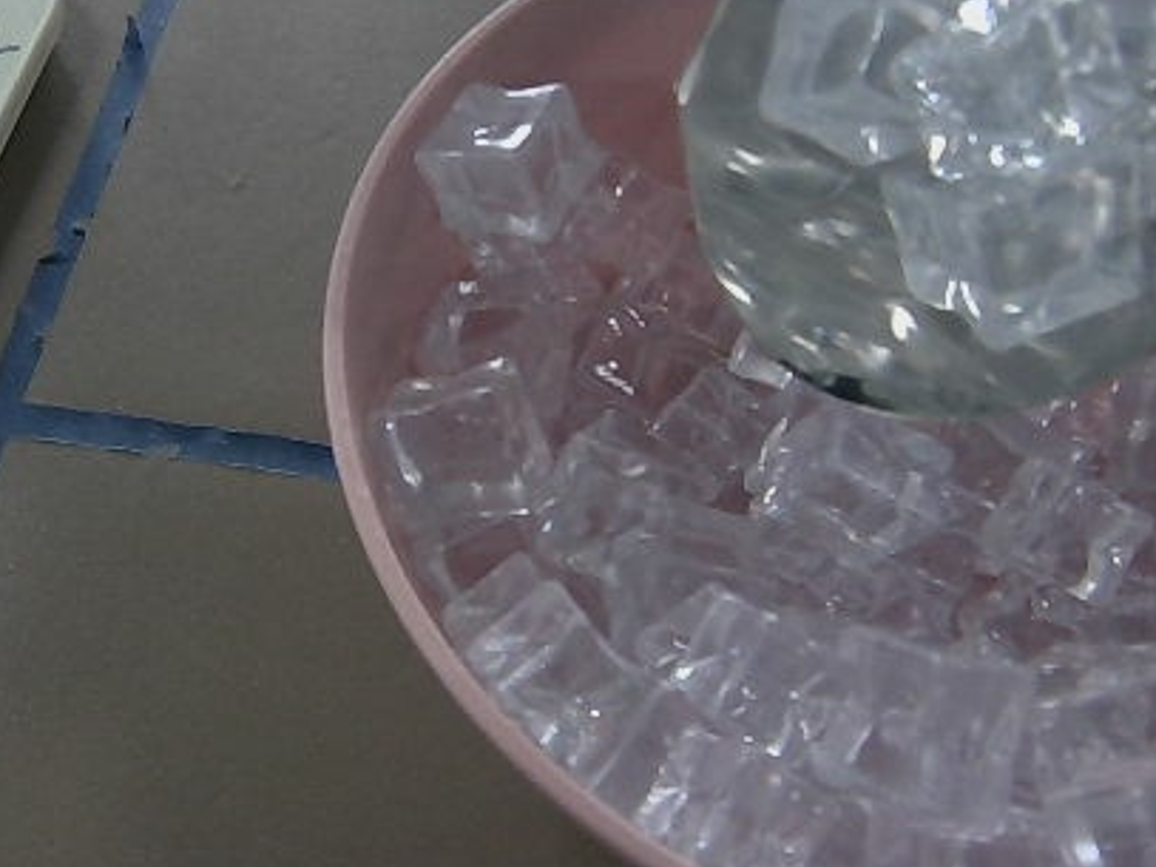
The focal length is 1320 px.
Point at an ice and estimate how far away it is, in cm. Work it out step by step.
Pixel: (512, 160)
Edges: (455, 229), (567, 89)
Size in pixels = sqrt((567 - 455)^2 + (229 - 89)^2) = 179 px
Real size ≈ 3.4 cm
Depth = focal length * real size / size in pixels = 1320 * 3.4 / 179 = 25.1 cm
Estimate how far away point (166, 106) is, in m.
0.375
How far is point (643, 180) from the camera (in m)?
0.264
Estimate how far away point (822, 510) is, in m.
0.238
